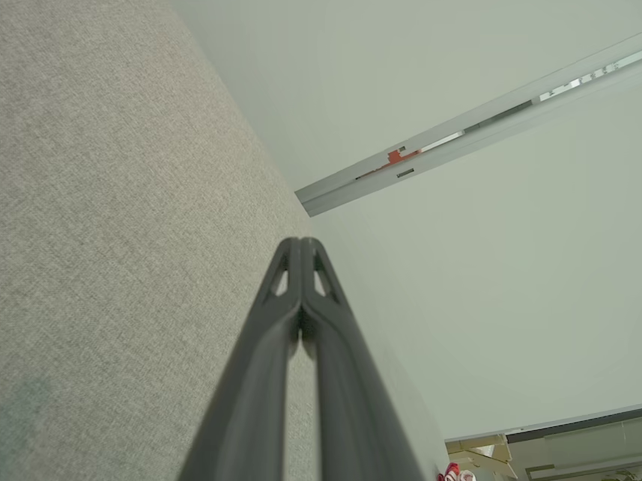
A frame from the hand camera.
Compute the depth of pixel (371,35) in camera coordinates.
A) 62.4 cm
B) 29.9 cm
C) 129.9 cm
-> A
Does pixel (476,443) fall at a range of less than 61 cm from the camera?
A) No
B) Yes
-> A
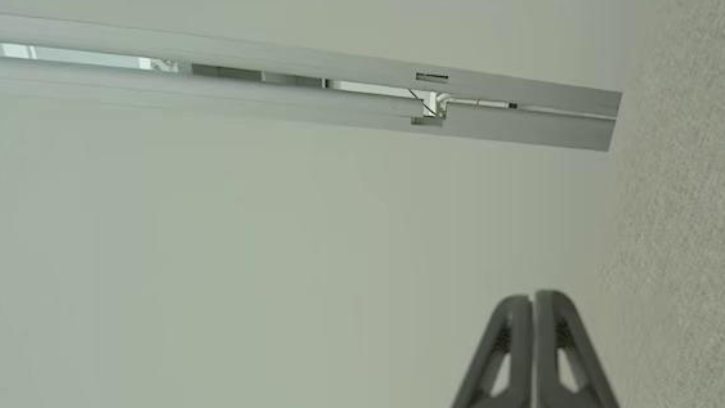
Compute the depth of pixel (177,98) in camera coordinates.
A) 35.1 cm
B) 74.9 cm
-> B
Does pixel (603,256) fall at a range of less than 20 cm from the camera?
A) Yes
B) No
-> B
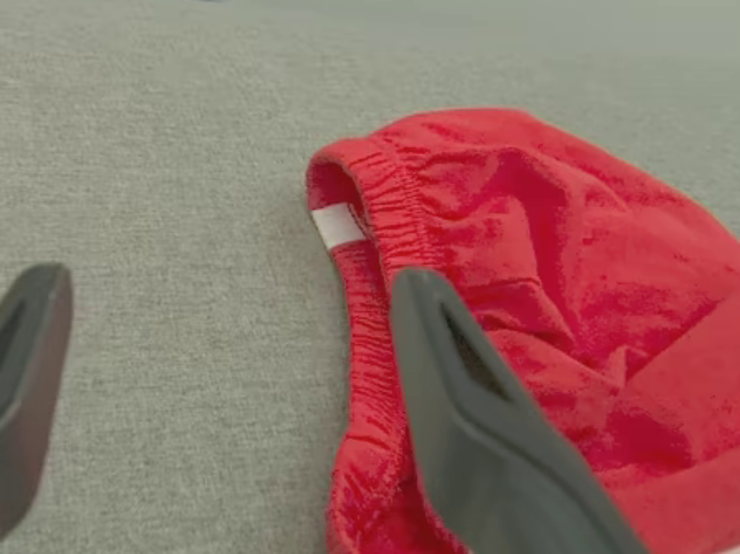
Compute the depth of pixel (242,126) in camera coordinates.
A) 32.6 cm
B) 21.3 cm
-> A
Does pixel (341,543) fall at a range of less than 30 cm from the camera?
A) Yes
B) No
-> A
